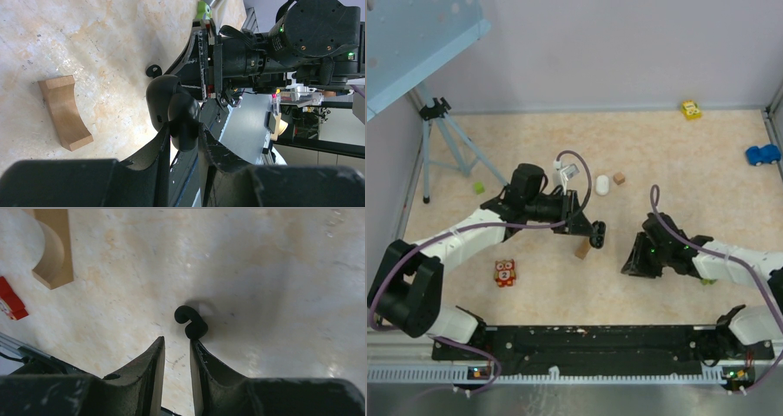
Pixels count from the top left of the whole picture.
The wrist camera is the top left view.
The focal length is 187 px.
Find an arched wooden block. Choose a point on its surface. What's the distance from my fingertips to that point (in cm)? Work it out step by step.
Where the fingertips would meet: at (185, 127), depth ≈ 14.9 cm
Arched wooden block: at (65, 112), depth ≈ 19.7 cm
Ahead = object depth - fingertip depth = 19.7 - 14.9 = 4.8 cm
Right of the fingertips ≈ -12.9 cm
Down from the fingertips ≈ -1.0 cm
Total distance = √(ahead² + right² + down²) = √(4.8² + (-12.9)² + (-1.0)²) = 13.8 cm
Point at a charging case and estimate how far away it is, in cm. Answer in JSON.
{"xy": [172, 106], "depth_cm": 12.5}
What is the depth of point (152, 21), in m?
0.299
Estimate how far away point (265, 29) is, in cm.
71.1
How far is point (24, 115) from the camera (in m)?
0.177
